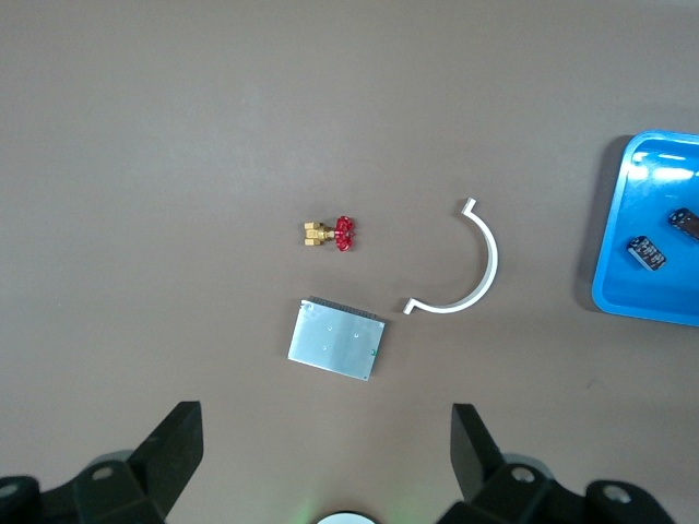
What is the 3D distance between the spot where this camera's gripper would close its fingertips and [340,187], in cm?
51.7

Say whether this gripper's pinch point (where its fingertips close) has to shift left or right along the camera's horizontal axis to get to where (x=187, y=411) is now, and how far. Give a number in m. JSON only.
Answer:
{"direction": "left", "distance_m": 0.045}

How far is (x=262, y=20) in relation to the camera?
2.025ft

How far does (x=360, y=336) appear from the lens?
64.5cm

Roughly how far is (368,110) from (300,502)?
0.662 meters

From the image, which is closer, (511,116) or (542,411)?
(511,116)

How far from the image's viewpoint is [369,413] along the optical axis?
2.295ft

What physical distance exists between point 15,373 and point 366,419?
24.15 inches

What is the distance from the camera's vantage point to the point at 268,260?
2.204ft

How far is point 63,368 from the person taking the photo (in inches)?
28.47

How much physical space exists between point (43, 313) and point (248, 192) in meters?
0.415

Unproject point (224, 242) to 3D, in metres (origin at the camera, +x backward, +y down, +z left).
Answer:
(-0.672, -0.038, 0.204)

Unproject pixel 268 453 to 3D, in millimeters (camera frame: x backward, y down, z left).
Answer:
(-723, 321, 146)

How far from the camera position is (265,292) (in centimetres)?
68.0

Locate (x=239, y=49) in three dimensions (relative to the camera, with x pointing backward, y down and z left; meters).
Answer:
(-0.625, -0.323, 0.168)

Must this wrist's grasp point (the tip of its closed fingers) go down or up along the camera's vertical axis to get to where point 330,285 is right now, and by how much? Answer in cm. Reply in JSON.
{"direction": "up", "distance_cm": 3.3}

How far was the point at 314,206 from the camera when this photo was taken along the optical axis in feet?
2.147

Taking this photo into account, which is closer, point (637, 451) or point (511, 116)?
point (511, 116)

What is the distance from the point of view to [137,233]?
26.72 inches

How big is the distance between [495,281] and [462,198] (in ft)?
0.453

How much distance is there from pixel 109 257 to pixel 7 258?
0.586ft

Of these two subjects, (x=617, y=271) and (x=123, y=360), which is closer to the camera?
(x=617, y=271)

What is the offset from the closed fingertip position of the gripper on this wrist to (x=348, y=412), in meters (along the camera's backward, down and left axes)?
(-0.538, 0.179, -0.004)

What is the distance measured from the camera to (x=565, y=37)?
59.4 centimetres

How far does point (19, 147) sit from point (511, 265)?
2.620ft
